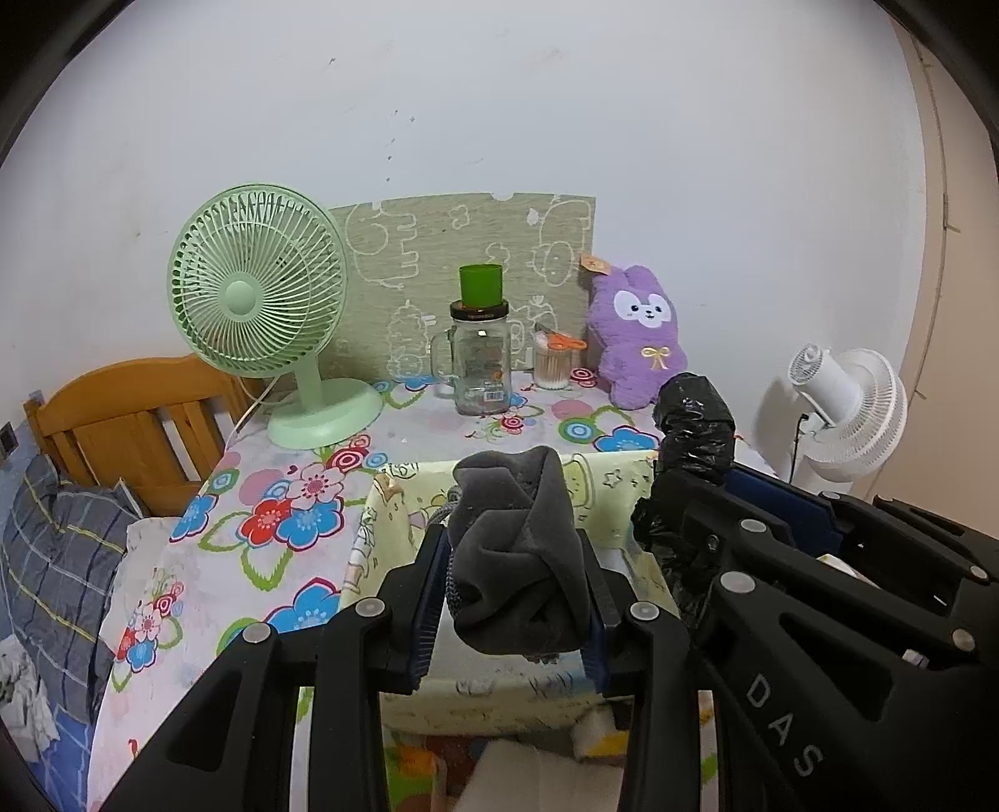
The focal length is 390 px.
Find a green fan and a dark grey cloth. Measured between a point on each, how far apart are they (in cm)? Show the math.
Green fan: at (258, 275), depth: about 28.7 cm
Dark grey cloth: at (518, 596), depth: about 8.1 cm
Offset across the image: about 30.2 cm
Depth offset = 28.7 - 8.1 = 20.6 cm
Total distance = sqrt(offset across the image^2 + depth offset^2) = sqrt(30.2^2 + 20.6^2) = 36.6 cm
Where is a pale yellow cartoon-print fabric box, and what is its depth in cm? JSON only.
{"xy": [469, 692], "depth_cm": 12.8}
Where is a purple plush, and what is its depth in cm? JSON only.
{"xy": [632, 316], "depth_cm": 49.4}
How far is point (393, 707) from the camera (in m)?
0.12
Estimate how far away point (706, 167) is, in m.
0.46
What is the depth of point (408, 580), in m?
0.09
